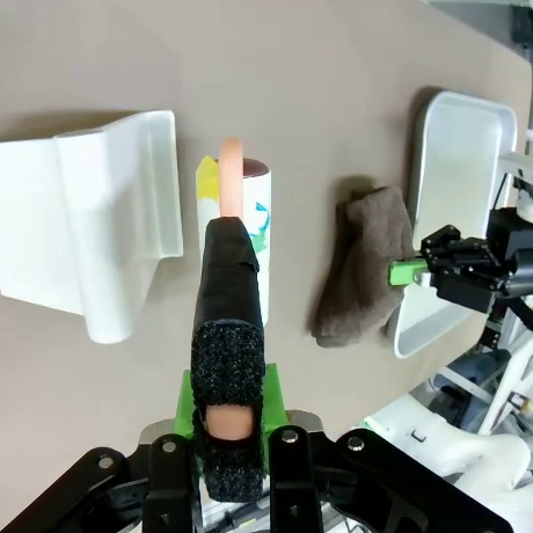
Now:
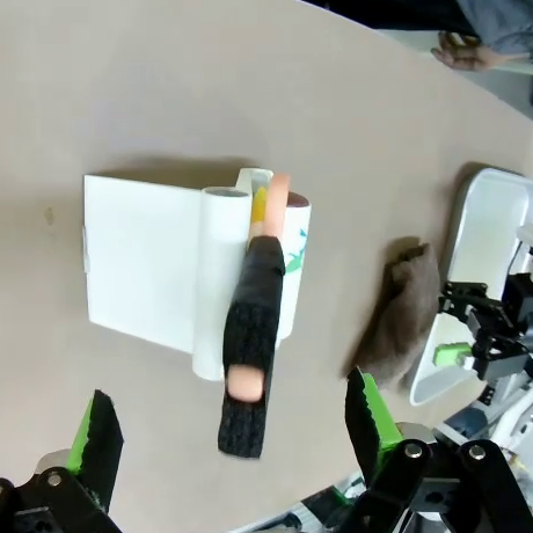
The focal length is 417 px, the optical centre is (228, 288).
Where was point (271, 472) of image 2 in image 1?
hidden
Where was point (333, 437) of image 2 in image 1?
[310, 396]
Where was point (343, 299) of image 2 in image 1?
[292, 245]
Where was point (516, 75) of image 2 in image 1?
[492, 15]
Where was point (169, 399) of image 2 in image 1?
[107, 369]
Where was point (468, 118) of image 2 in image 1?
[417, 40]
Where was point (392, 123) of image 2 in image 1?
[320, 49]
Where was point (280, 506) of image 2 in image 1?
hidden
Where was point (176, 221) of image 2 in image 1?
[48, 175]
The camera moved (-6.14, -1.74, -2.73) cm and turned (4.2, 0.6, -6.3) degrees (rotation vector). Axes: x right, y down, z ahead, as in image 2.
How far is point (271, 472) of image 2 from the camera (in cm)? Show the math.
Match in image 1: hidden, so can't triangulate
Depth ≈ 49.2 cm
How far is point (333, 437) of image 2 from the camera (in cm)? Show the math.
Match in image 1: (310, 396)
Lens distortion: too large to triangulate
Depth ≈ 53.6 cm
